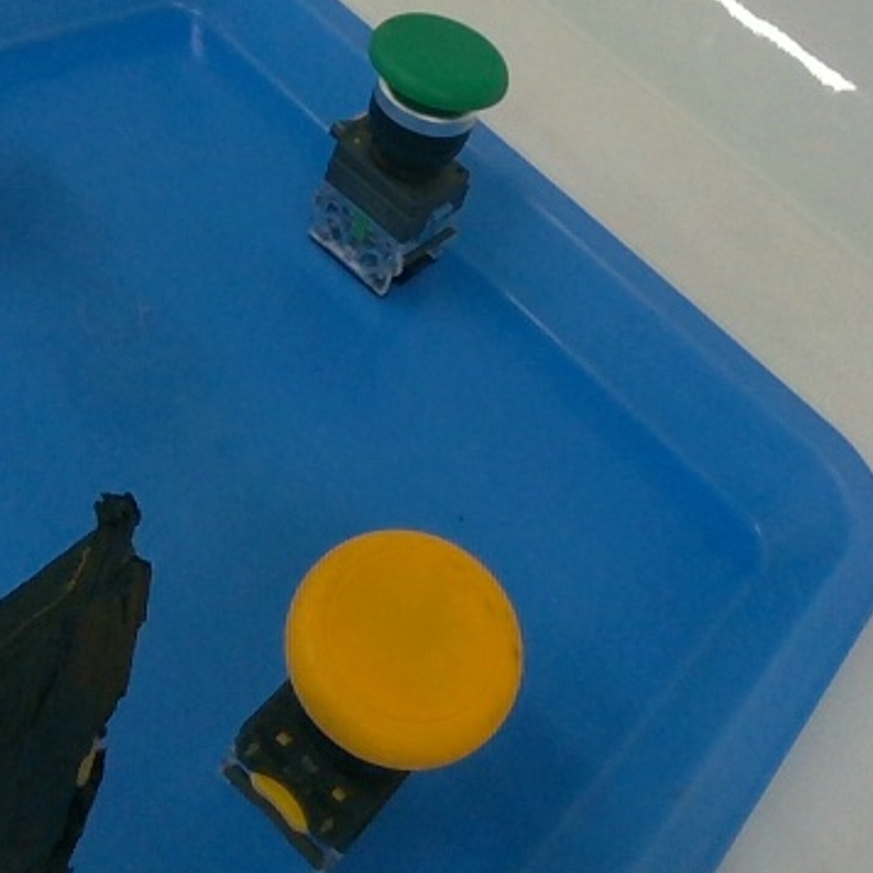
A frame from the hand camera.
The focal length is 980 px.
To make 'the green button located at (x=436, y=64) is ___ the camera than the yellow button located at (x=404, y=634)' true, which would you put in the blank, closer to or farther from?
farther from
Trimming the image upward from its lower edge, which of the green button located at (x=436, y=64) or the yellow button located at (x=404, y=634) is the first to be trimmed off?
the yellow button
